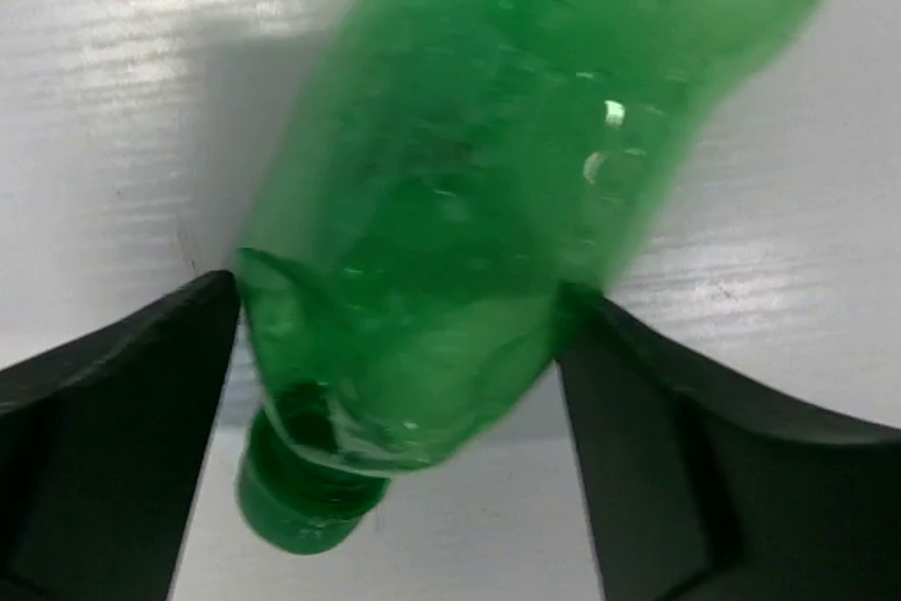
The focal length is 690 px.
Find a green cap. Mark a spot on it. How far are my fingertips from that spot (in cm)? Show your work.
Where the fingertips would meet: pixel (393, 289), depth ~ 14.9 cm
Green cap: pixel (302, 505), depth ~ 13.8 cm
Ahead = object depth - fingertip depth = 13.8 - 14.9 = -1.1 cm
Right of the fingertips ~ -1.8 cm
Down from the fingertips ~ 4.2 cm
Straight-line distance = sqrt(ahead**2 + right**2 + down**2) = sqrt((-1.1)**2 + (-1.8)**2 + 4.2**2) = 4.7 cm
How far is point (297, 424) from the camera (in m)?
0.128
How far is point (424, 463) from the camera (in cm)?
12.7
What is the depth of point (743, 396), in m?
0.083
